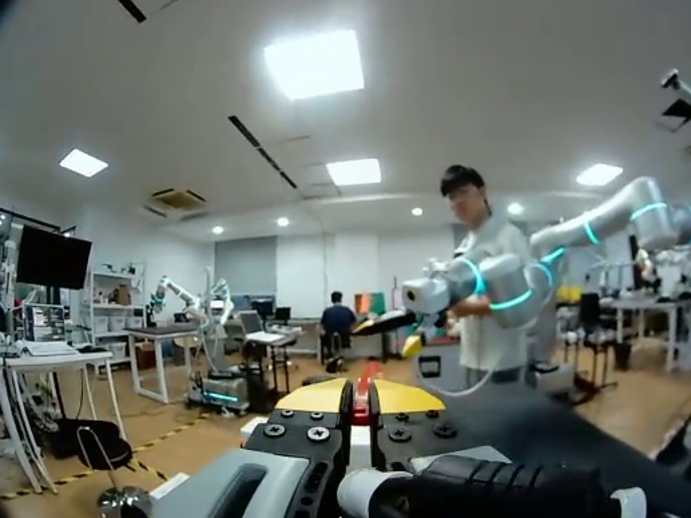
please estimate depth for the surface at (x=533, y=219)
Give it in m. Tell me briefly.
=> Depth: 4.78 metres.
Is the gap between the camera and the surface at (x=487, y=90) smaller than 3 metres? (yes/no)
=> yes
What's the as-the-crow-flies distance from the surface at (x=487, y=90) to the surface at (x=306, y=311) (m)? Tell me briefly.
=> 4.71 metres or so.
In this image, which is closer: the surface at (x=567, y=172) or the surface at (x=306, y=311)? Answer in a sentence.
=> The surface at (x=567, y=172) is nearer.
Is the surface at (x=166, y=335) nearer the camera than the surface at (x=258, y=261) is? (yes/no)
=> yes
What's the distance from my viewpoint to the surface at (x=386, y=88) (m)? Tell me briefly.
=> About 1.92 metres from the camera.
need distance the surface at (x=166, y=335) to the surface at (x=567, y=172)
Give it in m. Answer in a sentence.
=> I'd say 5.50 metres.
